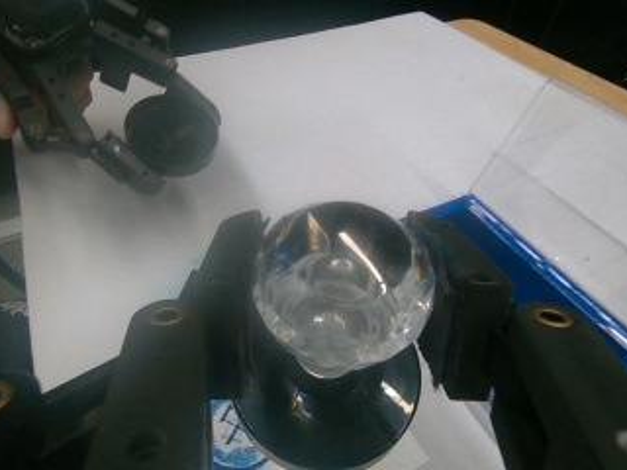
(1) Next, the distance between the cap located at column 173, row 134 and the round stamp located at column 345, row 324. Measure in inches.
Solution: ~7.8in
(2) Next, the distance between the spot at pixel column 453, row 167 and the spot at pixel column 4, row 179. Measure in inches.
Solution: ~50.8in
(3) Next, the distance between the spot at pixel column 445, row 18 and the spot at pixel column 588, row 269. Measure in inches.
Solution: ~54.1in
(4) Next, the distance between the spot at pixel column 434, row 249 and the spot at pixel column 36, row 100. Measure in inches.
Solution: ~9.1in
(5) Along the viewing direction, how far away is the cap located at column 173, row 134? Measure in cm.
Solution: Its depth is about 24.0cm.
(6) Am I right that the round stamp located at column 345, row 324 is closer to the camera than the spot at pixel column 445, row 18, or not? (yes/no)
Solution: yes
